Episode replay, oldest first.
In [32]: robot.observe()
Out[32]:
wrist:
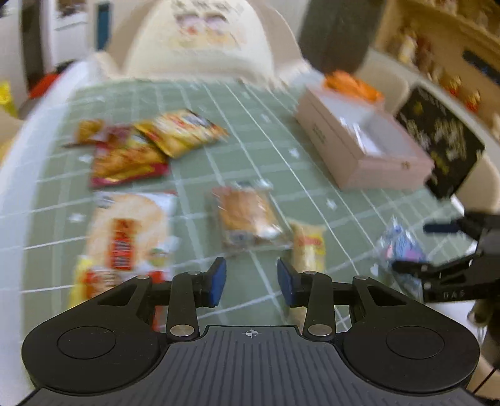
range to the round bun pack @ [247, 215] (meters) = 0.22
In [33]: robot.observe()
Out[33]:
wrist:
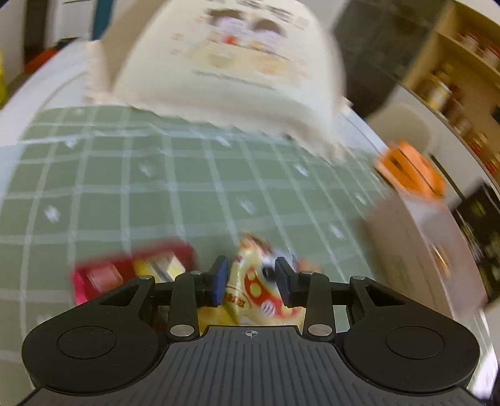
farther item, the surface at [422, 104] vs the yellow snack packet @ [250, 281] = surface at [422, 104]
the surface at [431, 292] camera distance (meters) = 0.18
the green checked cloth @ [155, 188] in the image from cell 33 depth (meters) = 0.21
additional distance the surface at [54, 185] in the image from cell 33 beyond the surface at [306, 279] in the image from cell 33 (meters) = 0.06
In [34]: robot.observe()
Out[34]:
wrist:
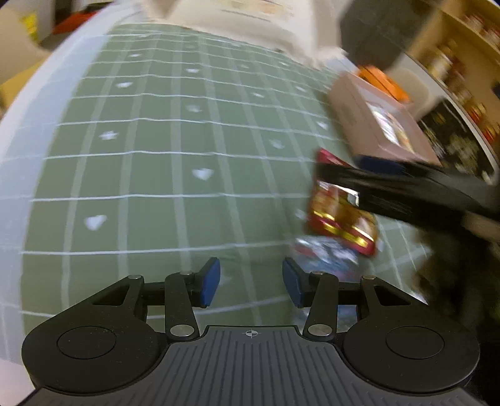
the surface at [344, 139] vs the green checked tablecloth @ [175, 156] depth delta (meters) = 0.12
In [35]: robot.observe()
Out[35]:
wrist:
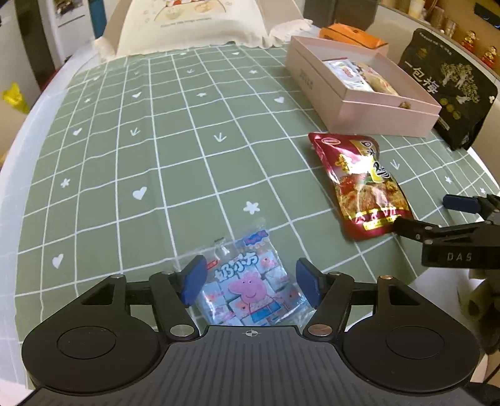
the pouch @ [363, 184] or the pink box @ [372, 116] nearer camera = pouch
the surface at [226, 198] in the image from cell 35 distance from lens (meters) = 0.20
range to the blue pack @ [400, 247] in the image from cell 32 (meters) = 0.24
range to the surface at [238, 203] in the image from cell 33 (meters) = 0.23
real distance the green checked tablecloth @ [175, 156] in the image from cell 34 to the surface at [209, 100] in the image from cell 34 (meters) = 0.11
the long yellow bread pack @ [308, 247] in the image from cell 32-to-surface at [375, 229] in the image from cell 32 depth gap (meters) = 0.06
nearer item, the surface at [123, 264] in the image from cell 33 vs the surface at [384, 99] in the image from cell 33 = surface at [123, 264] in the image from cell 33
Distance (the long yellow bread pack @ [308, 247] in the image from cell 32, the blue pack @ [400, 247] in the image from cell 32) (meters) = 0.13
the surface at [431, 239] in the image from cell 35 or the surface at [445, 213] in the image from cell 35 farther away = surface at [445, 213] in the image from cell 35
